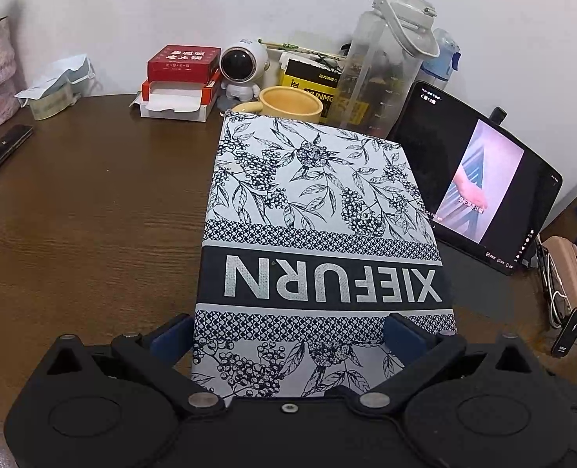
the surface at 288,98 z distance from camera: 41.5 cm.
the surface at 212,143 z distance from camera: 40.6 cm.
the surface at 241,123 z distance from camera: 19.5 cm.
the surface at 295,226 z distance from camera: 16.1 cm.
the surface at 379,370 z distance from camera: 12.9 cm.
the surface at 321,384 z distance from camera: 12.1 cm.
